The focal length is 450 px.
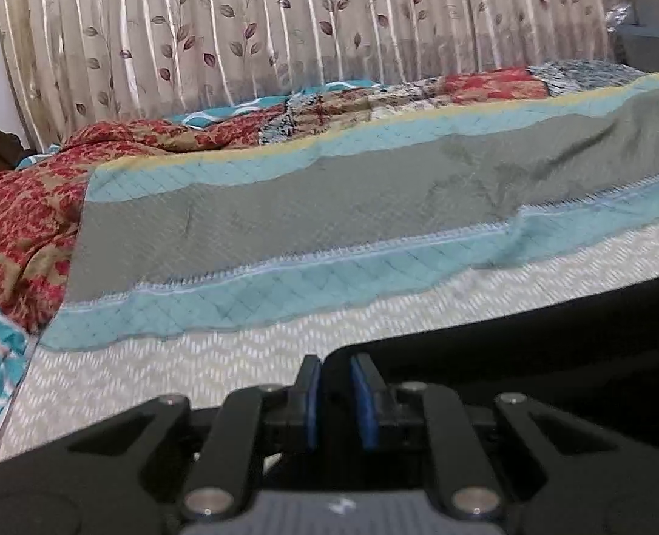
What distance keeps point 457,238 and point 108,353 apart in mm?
476

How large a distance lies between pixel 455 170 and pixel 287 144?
31.3cm

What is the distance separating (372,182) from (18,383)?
59.2cm

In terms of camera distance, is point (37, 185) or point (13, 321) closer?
point (13, 321)

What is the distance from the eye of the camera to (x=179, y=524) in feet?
0.186

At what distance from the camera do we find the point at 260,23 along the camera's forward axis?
112.6 cm

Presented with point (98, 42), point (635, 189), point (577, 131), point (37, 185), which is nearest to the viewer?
point (635, 189)

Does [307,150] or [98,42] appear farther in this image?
[98,42]

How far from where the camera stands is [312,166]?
2.377ft

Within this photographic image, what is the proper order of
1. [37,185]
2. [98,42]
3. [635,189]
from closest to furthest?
1. [635,189]
2. [37,185]
3. [98,42]

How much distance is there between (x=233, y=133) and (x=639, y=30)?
4.032ft

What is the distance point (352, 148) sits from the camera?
29.20 inches

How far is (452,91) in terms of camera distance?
2.953 feet

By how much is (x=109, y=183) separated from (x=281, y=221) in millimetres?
371

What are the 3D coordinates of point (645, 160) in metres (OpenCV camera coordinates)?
(0.497, -0.166, 0.569)

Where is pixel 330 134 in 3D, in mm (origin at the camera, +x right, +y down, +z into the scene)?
(1, -240, 793)

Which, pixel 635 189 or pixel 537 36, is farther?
pixel 537 36

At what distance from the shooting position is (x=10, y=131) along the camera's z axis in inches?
43.42

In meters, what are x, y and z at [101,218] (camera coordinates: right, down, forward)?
(-0.399, -0.084, 0.714)

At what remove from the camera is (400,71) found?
1233 mm

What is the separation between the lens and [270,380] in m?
0.435

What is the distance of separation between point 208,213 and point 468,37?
0.989 metres

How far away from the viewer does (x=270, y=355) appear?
474 mm
